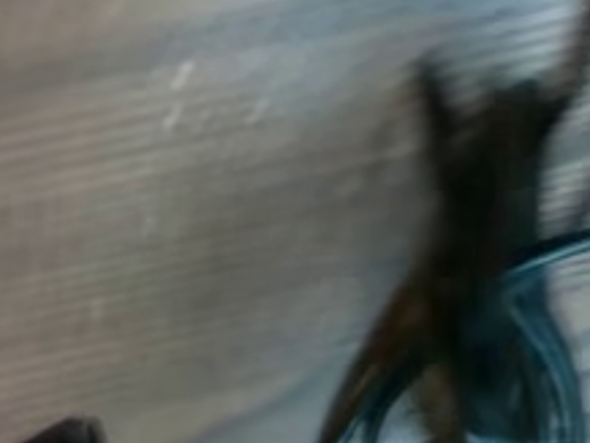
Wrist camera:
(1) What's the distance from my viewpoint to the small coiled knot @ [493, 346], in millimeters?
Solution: 211 mm.
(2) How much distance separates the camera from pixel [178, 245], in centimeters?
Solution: 23.1 cm.
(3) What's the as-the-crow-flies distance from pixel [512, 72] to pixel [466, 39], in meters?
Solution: 0.014 m.
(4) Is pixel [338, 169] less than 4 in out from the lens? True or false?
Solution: False.
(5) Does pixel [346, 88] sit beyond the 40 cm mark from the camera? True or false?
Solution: False.
